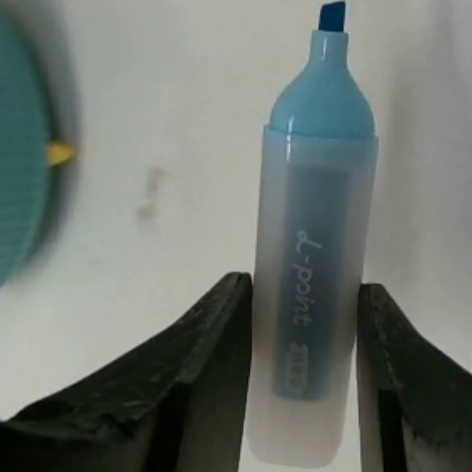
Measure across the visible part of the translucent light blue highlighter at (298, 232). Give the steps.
True size ≈ 2.3 cm
Edge pixels: (259, 230), (366, 237)
Size in the image = √((366 − 259)² + (237 − 230)²) = 107 px
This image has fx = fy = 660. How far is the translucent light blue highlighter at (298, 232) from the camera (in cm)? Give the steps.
Distance from the camera = focal length × true size / size in the image = 660 × 2.3 / 107 = 14.2 cm
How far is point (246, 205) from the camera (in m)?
0.23
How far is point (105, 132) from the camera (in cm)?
26.1
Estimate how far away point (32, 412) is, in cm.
7.5
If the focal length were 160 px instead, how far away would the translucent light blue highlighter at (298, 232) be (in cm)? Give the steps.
Distance from the camera = focal length × true size / size in the image = 160 × 2.3 / 107 = 3.4 cm
